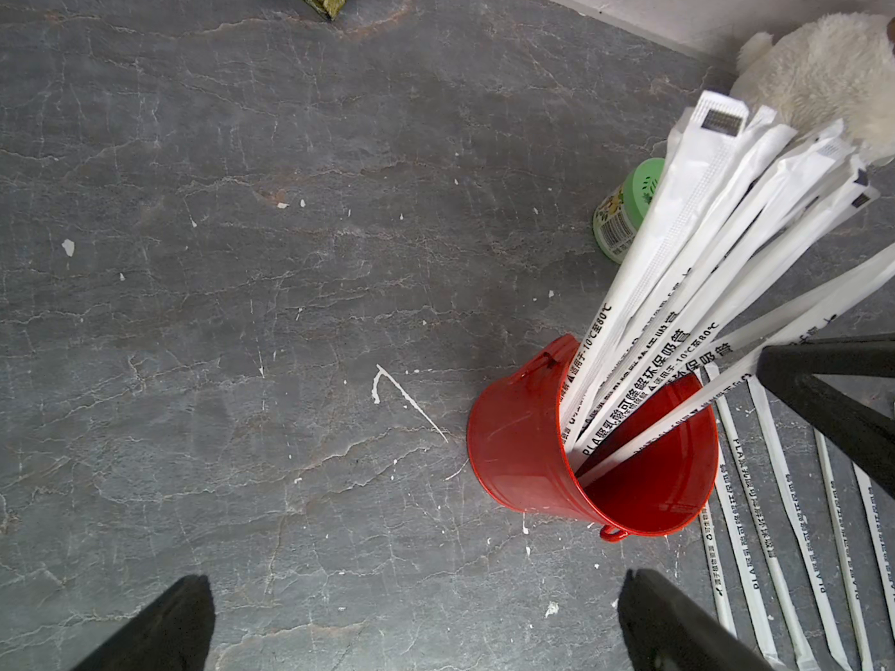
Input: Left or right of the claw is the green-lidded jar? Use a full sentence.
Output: With respect to the fingers, the green-lidded jar is located on the right.
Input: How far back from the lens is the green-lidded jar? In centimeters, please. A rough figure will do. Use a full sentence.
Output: The z-distance from the camera to the green-lidded jar is 34 centimetres.
